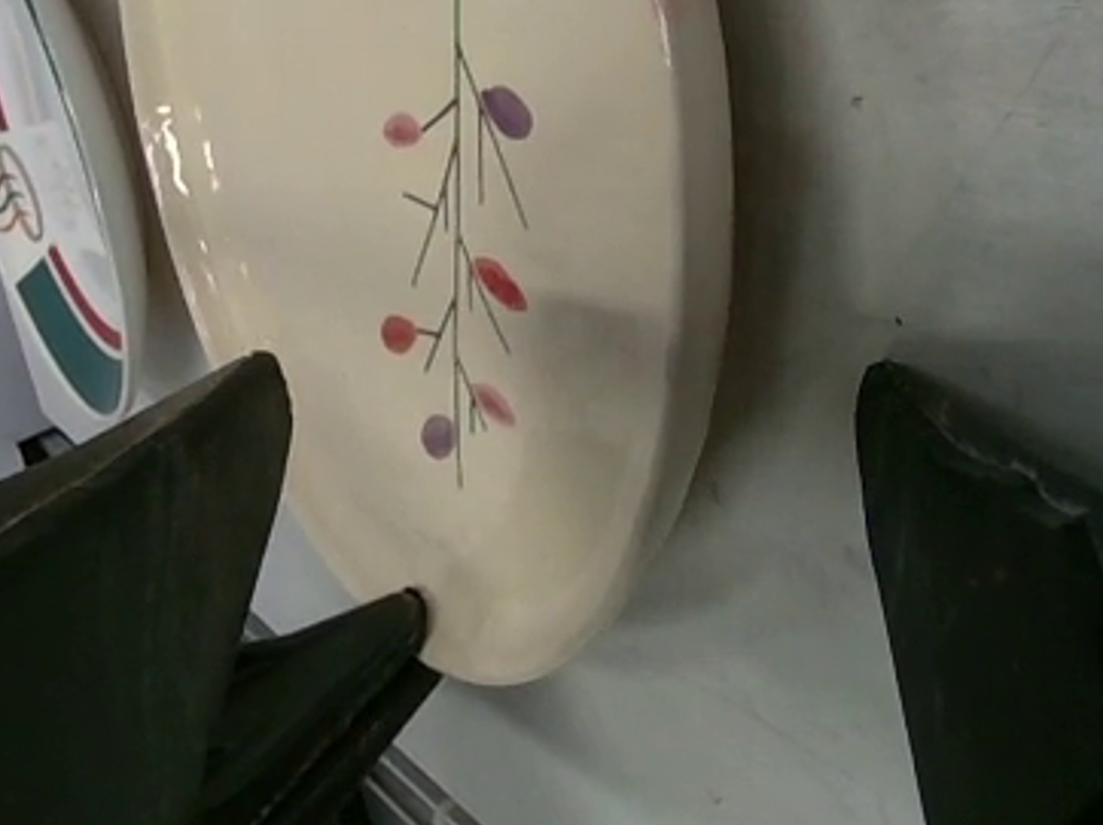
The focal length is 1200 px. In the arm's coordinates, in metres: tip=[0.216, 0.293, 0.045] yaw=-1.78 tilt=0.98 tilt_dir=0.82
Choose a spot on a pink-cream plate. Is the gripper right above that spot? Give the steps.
Pink-cream plate: at (422, 1)
Going straight down, the gripper lands at: (663, 352)
Offset right in the image ≈ -0.070 m
Offset up in the image ≈ 0.032 m
Image right, in the arm's axes = (cos(yaw), sin(yaw)) = (cos(-1.78), sin(-1.78)) = (-0.208, -0.978)
Image up, in the arm's axes = (-sin(yaw), cos(yaw)) = (0.978, -0.208)
Move = offset right × image right + offset up × image up = -0.070 × (-0.208, -0.978) + 0.032 × (0.978, -0.208) = (0.046, 0.062) m
Goal = tip + move = (0.216, 0.293) + (0.046, 0.062) = (0.262, 0.355) m
Distance to move = √(0.046² + 0.062²) = 0.077 m
Lined up (within 0.02 m)? 0.077 ≥ 0.02, so no
